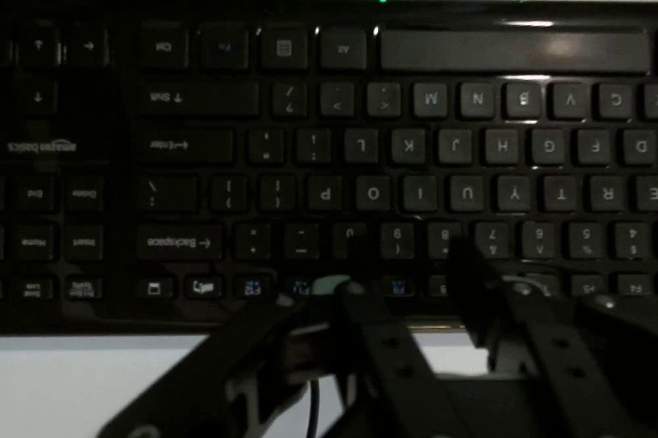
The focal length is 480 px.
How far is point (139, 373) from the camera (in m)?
0.21
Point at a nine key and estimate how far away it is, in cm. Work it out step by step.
Location: (398, 240)
Edges: (397, 222), (397, 259)
Size in pixels = 259 − 222 = 37 px
Physical size ≈ 1.5 cm
Depth = focal length × physical size / size in pixels = 480 × 1.5 / 37 = 19.5 cm
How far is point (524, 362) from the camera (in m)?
0.10
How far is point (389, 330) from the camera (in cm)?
10.1
